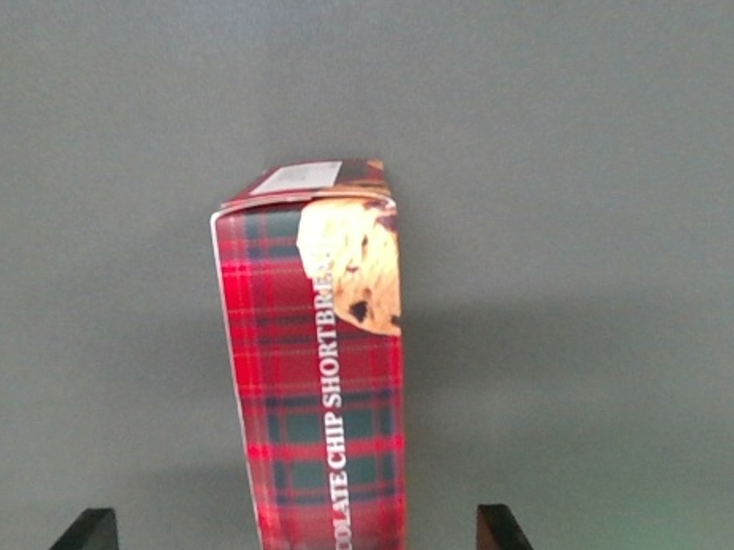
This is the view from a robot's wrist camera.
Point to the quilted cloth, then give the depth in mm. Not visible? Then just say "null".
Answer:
null
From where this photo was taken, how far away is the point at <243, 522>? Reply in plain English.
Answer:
The point at <243, 522> has a depth from the camera of 257mm.
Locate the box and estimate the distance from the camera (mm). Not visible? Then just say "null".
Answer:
<325, 398>, 151mm
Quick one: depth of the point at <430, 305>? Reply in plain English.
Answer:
Along the camera's viewing axis, the point at <430, 305> is 234mm out.
